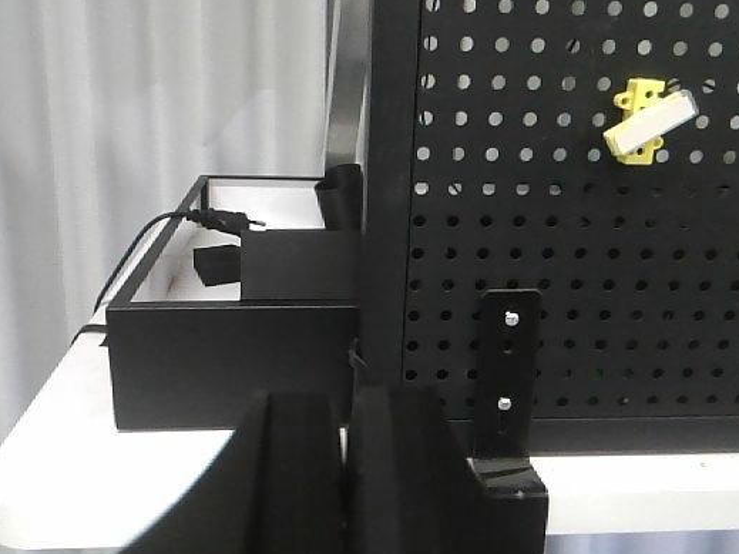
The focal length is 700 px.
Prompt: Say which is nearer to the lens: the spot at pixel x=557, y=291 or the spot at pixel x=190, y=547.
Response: The spot at pixel x=190, y=547

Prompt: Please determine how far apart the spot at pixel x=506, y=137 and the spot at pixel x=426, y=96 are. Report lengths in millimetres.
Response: 42 millimetres

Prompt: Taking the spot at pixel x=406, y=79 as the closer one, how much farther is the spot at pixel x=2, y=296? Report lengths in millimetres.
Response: 716 millimetres

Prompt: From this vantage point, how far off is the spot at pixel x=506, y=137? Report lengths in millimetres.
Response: 322 millimetres

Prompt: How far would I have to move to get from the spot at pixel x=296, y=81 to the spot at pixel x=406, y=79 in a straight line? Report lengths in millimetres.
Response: 740 millimetres

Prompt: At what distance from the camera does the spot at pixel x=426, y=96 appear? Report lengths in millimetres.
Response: 312 millimetres

